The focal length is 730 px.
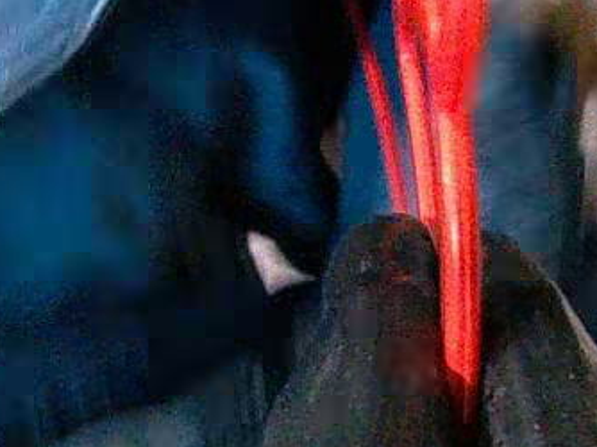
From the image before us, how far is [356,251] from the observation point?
0.252ft

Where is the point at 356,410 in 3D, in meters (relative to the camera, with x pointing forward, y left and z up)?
(0.060, -0.005, -0.015)

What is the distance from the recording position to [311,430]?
61 mm

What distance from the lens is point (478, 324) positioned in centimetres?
6.8

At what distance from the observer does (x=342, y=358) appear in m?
0.065

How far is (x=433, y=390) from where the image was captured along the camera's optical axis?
6.3 cm

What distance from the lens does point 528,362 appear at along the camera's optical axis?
63 millimetres

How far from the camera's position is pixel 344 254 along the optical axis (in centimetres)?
7.8

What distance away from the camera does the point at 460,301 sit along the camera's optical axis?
6.8cm

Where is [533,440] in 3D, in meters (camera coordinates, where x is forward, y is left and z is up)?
(0.059, -0.019, -0.018)
